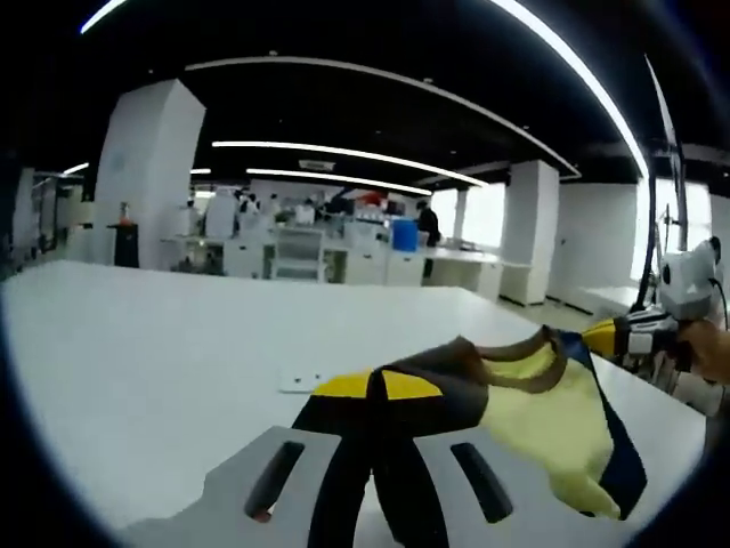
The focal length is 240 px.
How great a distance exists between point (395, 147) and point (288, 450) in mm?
5310

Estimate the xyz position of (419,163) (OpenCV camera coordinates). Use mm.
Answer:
(1018, -2432, 5159)

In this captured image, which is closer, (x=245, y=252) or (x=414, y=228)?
(x=245, y=252)

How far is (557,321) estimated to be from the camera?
2.892m

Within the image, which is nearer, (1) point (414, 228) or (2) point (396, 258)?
(2) point (396, 258)

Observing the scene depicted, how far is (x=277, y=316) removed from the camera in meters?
0.549

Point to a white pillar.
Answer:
(148, 171)

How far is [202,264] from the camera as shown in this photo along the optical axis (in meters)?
2.181

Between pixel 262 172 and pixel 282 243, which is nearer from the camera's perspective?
pixel 282 243

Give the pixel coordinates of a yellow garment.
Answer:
(536, 411)

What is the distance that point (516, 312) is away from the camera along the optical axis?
3.312m

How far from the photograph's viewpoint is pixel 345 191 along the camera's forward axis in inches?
232.25

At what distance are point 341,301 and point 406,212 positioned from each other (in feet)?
18.128

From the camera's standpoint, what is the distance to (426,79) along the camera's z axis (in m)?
2.166

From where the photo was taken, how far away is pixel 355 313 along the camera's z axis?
644 millimetres

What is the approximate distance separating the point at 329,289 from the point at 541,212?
420.8cm

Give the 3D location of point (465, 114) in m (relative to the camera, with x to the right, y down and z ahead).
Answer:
(1.316, -2.238, 2.813)

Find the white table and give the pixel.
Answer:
(137, 343)

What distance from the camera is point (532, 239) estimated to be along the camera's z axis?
356.8cm

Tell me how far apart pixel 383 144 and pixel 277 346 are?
494.0cm
